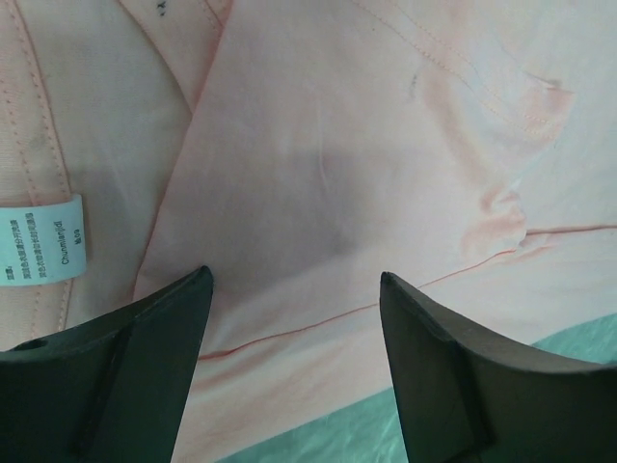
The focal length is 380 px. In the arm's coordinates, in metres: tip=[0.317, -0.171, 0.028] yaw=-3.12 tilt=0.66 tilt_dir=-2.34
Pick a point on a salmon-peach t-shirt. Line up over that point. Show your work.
Salmon-peach t-shirt: at (367, 145)
Spot straight below the gripper: (279, 265)
Error right in the image: about 0.040 m
Error up in the image: about 0.047 m
Image right, in the arm's axes = (cos(yaw), sin(yaw)) = (cos(-3.12), sin(-3.12)) = (-1.000, -0.022)
Image up, in the arm's axes = (-sin(yaw), cos(yaw)) = (0.022, -1.000)
Move = error right * image right + error up * image up = 0.040 * (-1.000, -0.022) + 0.047 * (0.022, -1.000) = (-0.039, -0.048) m
New position = tip + move = (0.317, -0.171) + (-0.039, -0.048) = (0.278, -0.219) m
Distance to move = sqrt((-0.039)^2 + (-0.048)^2) = 0.062 m
Lined up before moving (within 0.02 m)? 0.062 >= 0.02, so no
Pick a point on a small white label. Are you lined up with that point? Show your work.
Small white label: at (44, 236)
Spot straight below the gripper: (279, 265)
Error right in the image: about -0.078 m
Error up in the image: about 0.029 m
Image right, in the arm's axes = (cos(yaw), sin(yaw)) = (cos(-3.12), sin(-3.12)) = (-1.000, -0.022)
Image up, in the arm's axes = (-sin(yaw), cos(yaw)) = (0.022, -1.000)
Move = error right * image right + error up * image up = -0.078 * (-1.000, -0.022) + 0.029 * (0.022, -1.000) = (0.079, -0.027) m
New position = tip + move = (0.317, -0.171) + (0.079, -0.027) = (0.396, -0.198) m
Distance to move = sqrt(0.079^2 + (-0.027)^2) = 0.083 m
Lined up (within 0.02 m)? 0.083 >= 0.02, so no
